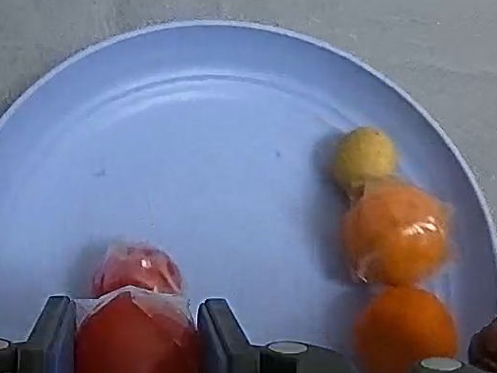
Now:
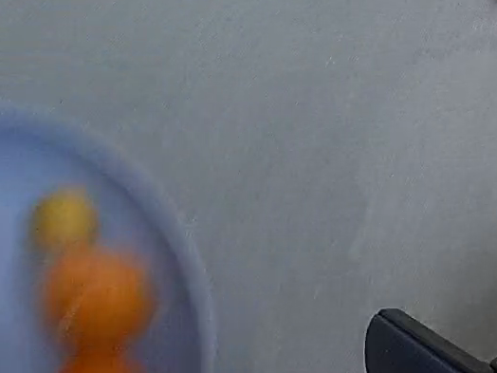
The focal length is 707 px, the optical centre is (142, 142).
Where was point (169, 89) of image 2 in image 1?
[427, 62]
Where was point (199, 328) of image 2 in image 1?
[488, 275]
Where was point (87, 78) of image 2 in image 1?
[354, 33]
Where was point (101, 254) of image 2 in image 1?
[416, 193]
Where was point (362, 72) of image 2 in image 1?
out of view
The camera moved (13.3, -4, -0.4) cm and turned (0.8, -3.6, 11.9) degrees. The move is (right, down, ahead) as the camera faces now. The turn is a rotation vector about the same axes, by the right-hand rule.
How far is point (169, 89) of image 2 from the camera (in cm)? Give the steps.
In image 1: (427, 62)
Lens distortion: too large to triangulate
Estimated depth ≈ 31.2 cm
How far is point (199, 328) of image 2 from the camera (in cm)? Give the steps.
In image 1: (488, 275)
Lens distortion: too large to triangulate
Estimated depth ≈ 23.4 cm
